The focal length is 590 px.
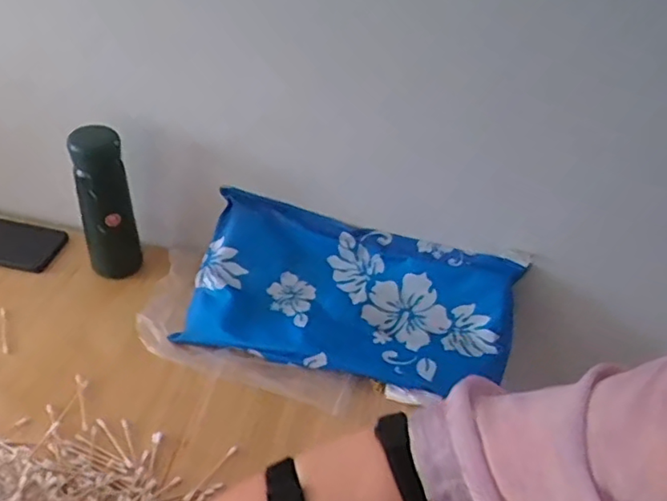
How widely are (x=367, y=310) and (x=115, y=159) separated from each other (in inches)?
12.30

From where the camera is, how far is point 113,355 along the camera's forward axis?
0.615 meters

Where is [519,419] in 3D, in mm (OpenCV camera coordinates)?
(103, 94, 327)

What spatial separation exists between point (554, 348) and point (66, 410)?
55.1 centimetres

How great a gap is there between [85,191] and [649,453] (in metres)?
0.562

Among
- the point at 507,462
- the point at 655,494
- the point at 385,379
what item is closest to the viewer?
the point at 655,494

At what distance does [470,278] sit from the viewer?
63.6cm

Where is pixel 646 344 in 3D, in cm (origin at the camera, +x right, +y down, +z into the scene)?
(36.0, 10.8, 67.8)

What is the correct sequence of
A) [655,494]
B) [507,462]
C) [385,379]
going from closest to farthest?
[655,494] → [507,462] → [385,379]

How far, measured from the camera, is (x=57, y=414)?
22.20 inches

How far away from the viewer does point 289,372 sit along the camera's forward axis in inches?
24.24

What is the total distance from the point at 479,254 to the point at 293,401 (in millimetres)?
252

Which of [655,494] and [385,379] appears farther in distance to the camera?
[385,379]

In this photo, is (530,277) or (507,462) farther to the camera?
(530,277)

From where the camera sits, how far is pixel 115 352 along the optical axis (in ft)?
2.026

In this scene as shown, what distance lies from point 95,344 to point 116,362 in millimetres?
32

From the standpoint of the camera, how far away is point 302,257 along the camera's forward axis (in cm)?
66.3

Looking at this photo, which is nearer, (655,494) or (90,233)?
(655,494)

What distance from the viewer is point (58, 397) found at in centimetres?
58.1

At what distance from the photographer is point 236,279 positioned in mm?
655

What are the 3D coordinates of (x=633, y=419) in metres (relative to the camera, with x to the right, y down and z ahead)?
(0.137, 0.077, 0.270)

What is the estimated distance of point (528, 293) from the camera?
0.664m

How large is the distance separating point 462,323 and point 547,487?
13.44 inches
